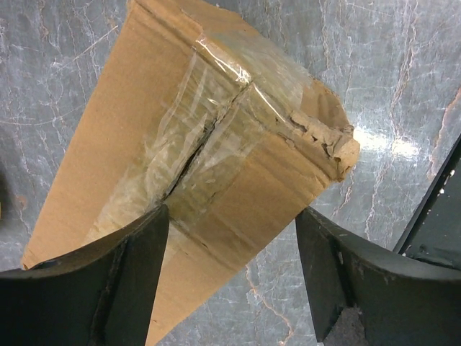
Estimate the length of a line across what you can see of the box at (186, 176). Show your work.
Real size ≈ 11.0 cm
Opposite edges: (85, 111), (277, 234)
Apparent size = √((277 - 85)² + (234 - 111)²) = 228 px
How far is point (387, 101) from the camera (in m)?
0.231
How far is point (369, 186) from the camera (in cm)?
26.3
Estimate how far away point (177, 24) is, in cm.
11.1
